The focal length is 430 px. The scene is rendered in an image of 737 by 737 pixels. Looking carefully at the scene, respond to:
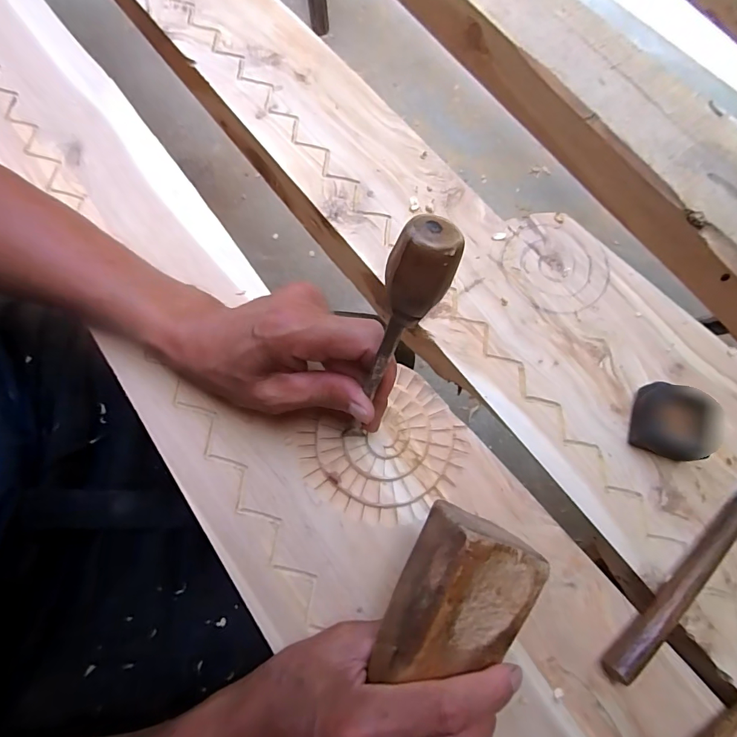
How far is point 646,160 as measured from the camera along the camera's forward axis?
0.41 metres

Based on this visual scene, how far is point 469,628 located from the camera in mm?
230

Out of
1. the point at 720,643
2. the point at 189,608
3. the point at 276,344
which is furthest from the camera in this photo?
the point at 189,608

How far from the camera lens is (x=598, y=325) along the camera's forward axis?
36.6cm

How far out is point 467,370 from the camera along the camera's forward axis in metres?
0.34

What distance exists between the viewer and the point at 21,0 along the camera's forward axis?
432 millimetres

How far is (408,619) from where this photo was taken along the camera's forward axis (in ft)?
0.75

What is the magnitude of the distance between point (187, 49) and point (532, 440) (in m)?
0.49

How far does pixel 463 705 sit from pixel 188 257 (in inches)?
13.91

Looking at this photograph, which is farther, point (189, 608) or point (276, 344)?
point (189, 608)

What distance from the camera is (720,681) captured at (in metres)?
0.29

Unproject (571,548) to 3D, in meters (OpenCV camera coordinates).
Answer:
(0.145, 0.128, 0.307)

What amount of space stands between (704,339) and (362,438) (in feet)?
1.02

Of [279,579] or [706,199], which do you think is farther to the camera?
[706,199]

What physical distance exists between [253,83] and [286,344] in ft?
1.08

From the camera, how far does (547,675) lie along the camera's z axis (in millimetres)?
283

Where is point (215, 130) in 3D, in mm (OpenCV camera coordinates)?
(-384, -598, 1080)

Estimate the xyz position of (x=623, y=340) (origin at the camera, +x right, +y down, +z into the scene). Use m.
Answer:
(0.215, -0.024, 0.363)

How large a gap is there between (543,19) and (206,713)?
2.155 feet

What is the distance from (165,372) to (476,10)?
483 mm

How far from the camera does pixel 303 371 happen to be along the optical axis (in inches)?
10.56

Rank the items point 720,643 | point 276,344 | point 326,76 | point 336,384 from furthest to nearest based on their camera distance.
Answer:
point 326,76, point 720,643, point 336,384, point 276,344
